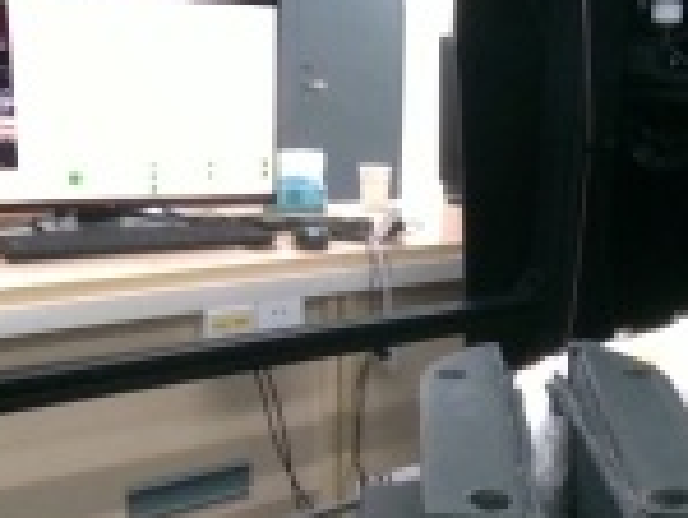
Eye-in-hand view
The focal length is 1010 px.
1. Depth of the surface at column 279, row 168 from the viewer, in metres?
Somewhere near 1.891 metres.
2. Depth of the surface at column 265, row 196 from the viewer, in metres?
Somewhere near 1.883 metres.
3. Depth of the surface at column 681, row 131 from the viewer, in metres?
Somewhere near 1.443 metres.
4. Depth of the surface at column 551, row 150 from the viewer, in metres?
Somewhere near 1.450 metres.
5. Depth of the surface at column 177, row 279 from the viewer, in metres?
Somewhere near 1.489 metres.
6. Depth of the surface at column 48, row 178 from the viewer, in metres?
Somewhere near 1.706 metres.
